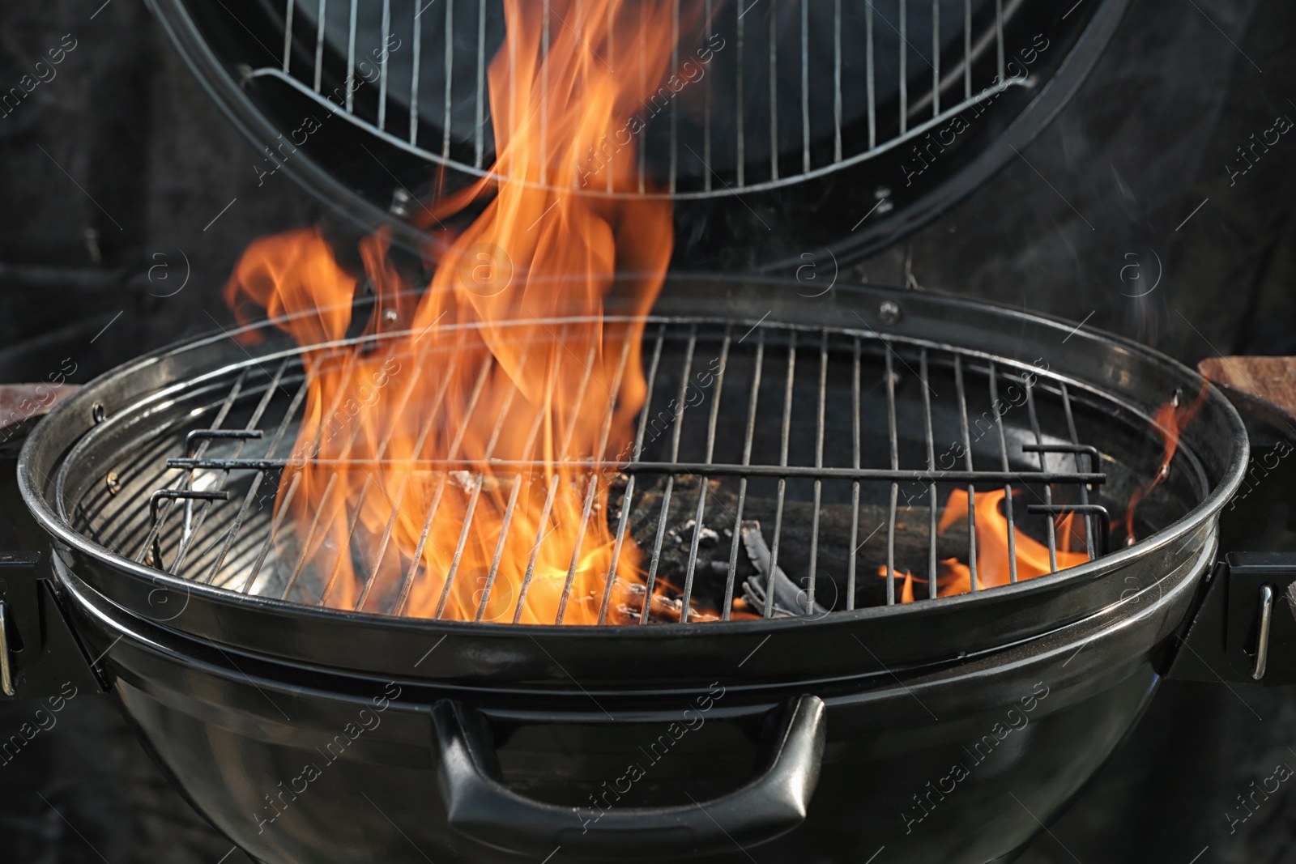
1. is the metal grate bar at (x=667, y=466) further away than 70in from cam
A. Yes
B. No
B.
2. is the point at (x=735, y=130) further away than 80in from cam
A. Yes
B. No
B.
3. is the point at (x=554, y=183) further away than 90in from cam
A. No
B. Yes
A.
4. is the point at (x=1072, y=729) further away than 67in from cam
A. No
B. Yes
A.
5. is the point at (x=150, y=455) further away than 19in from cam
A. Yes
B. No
A.
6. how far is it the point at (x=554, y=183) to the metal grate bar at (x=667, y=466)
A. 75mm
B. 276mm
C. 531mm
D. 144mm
B.
